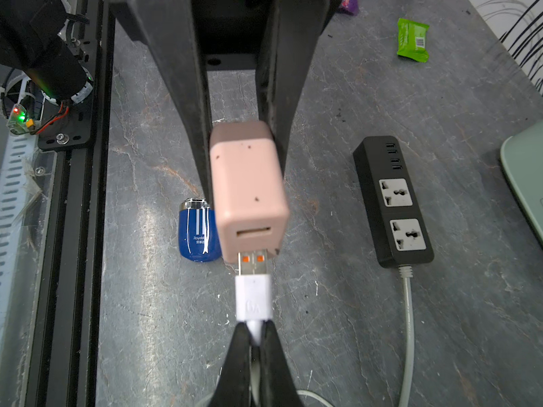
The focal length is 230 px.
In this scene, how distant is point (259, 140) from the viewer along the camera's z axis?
8.9 cm

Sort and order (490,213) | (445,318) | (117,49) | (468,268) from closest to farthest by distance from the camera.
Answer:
1. (445,318)
2. (468,268)
3. (490,213)
4. (117,49)

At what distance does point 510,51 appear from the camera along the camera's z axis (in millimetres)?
475

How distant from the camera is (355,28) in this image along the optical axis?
439 millimetres

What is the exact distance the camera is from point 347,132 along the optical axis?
0.355 metres

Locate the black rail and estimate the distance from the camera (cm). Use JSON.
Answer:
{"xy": [82, 246], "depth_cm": 26.3}

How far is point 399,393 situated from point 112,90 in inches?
20.86

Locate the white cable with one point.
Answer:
(255,330)

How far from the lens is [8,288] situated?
0.234 m

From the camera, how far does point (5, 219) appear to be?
258 millimetres

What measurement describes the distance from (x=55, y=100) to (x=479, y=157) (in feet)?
2.038

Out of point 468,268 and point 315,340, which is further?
point 468,268

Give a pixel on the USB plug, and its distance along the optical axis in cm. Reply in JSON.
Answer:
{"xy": [254, 288], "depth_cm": 8.8}

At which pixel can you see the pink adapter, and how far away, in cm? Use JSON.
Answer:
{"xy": [247, 183], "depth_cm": 7.8}

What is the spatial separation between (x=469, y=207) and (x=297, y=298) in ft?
0.868

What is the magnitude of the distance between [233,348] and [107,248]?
264mm

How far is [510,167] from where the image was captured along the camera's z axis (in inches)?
13.01

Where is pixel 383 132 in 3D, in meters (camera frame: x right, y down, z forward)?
(0.168, -0.102, 0.361)

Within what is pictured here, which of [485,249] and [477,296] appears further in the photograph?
[485,249]

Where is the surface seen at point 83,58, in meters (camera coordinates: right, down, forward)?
(-0.306, -0.220, 0.345)

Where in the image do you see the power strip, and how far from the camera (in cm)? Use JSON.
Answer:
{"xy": [393, 200], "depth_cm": 28.9}

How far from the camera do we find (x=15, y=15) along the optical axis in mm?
212
